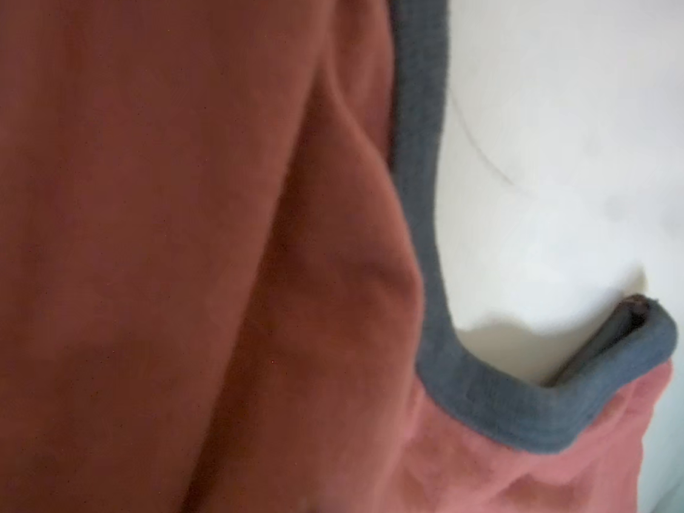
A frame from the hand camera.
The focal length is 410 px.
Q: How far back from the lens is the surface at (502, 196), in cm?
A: 11.1 centimeters
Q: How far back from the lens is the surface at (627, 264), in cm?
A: 16.4 centimeters
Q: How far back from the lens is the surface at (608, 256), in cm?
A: 15.3 centimeters
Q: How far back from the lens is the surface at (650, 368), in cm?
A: 17.4 centimeters
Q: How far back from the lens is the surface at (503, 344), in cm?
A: 12.9 centimeters
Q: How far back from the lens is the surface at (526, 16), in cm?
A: 10.0 centimeters
